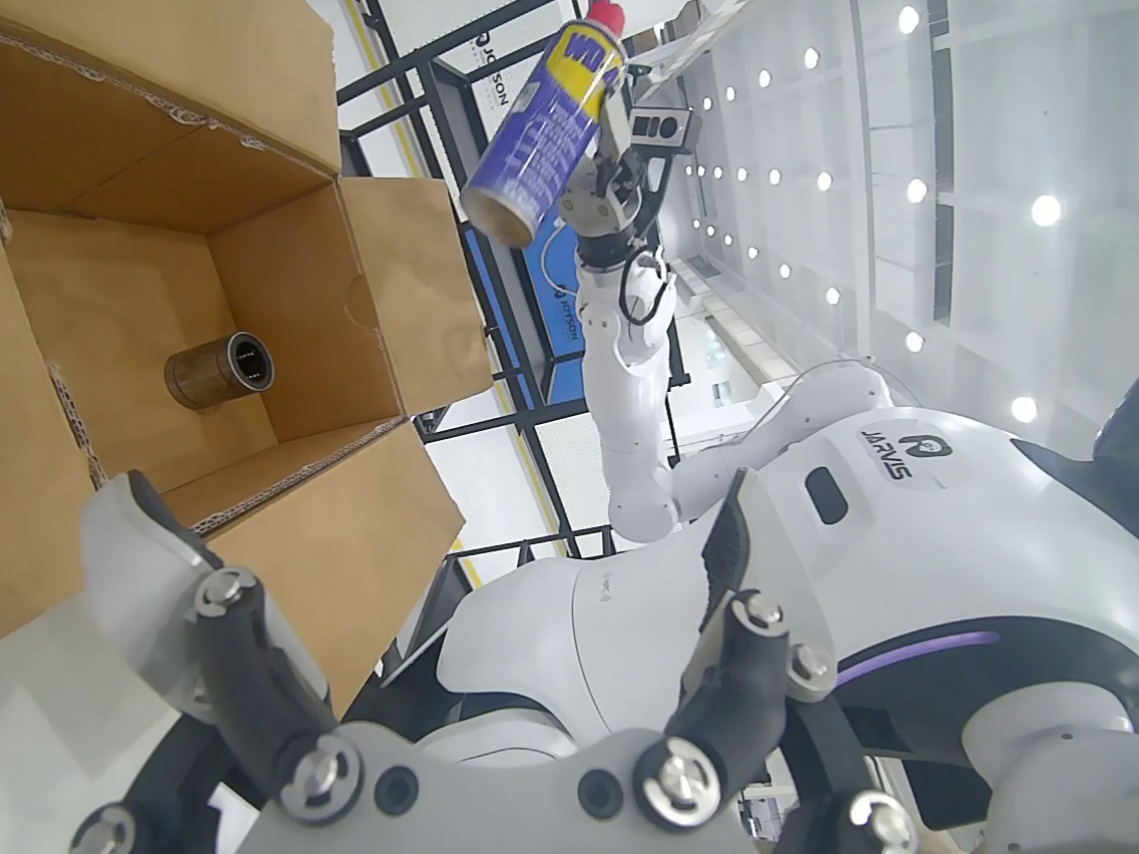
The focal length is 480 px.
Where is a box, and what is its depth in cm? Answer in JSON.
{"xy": [115, 152], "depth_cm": 27.8}
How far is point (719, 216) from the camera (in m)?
5.955
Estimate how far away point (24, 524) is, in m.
0.148
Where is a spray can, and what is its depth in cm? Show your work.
Pixel: (548, 130)
Edges: (488, 234), (618, 6)
Size in pixels = sqrt((618 - 488)^2 + (234 - 6)^2) = 262 px
Physical size: about 20.0 cm
Distance from the camera = focal length * physical size / size in pixels = 480 * 20.0 / 262 = 36.6 cm
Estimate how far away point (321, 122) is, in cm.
37.9
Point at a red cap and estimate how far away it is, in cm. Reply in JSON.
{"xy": [605, 13], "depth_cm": 34.5}
